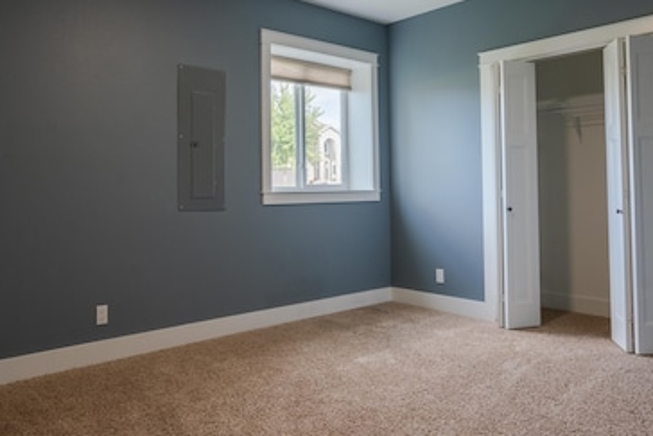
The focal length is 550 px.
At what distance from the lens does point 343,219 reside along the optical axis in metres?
4.79

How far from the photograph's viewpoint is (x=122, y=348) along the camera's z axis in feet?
11.4

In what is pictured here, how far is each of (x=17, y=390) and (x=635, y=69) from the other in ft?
13.4

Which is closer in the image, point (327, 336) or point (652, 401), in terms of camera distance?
point (652, 401)

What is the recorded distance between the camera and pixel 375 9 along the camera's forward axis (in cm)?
464

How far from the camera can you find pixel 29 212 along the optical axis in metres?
3.04

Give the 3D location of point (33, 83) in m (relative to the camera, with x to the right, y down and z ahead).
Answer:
(-1.71, -0.78, 3.01)

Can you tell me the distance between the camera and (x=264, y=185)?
414 centimetres

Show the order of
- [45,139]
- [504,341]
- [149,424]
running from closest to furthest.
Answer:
[149,424] < [45,139] < [504,341]

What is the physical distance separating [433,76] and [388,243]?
1571 millimetres

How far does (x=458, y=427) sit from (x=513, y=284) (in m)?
1.99

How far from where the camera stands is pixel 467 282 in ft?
15.2

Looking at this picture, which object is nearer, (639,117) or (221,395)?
(221,395)

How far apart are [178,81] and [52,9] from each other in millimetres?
901

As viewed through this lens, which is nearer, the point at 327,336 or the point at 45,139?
the point at 45,139

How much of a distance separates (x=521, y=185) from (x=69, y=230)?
10.6 feet

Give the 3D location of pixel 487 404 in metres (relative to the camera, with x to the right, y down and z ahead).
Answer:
(0.76, 0.88, 2.83)

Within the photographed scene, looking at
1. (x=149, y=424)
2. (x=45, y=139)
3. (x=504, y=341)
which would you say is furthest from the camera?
(x=504, y=341)

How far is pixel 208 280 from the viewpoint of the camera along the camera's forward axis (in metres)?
3.88

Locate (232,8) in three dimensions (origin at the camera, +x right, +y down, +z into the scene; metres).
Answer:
(-0.71, -1.57, 3.90)

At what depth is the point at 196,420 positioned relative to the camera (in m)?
2.57

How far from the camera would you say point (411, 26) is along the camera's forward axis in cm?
489

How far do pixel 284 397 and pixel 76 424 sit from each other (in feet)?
3.19
